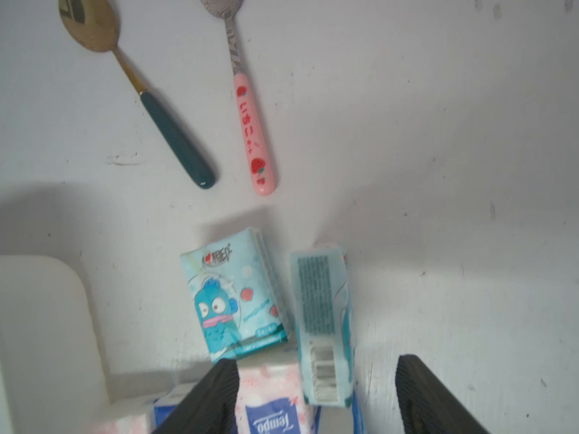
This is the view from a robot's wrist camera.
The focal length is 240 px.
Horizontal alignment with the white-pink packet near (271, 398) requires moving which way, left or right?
Left.
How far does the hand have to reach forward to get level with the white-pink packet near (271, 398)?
0.020 m.
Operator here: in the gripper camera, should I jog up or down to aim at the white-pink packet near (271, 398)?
Down.
